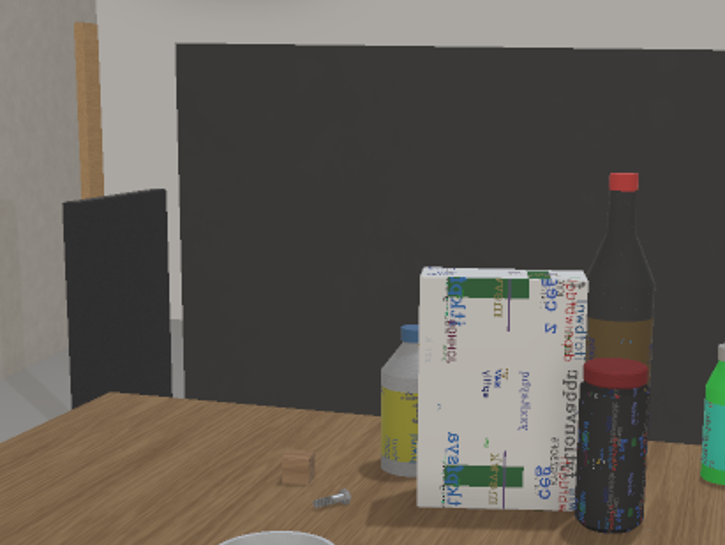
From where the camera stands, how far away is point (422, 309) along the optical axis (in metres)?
0.992

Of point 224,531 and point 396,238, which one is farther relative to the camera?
point 396,238

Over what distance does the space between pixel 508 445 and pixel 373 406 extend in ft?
1.831

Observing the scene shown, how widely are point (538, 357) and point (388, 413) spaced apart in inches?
7.50

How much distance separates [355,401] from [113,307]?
1149mm

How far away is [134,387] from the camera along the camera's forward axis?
266.5cm

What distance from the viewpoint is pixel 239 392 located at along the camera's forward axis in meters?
1.612

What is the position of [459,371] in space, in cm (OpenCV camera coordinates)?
(8.8, 9.0, 99.7)

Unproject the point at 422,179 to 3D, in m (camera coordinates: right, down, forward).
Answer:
(0.080, -0.124, 1.474)

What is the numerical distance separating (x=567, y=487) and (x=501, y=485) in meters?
0.060

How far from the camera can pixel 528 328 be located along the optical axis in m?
0.984

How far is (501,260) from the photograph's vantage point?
4.775 ft

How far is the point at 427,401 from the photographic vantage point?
3.297 feet

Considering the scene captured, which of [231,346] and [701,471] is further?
[231,346]

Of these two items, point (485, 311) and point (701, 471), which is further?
point (701, 471)

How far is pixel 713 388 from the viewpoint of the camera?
1.066m

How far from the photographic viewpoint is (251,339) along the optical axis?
1593 millimetres
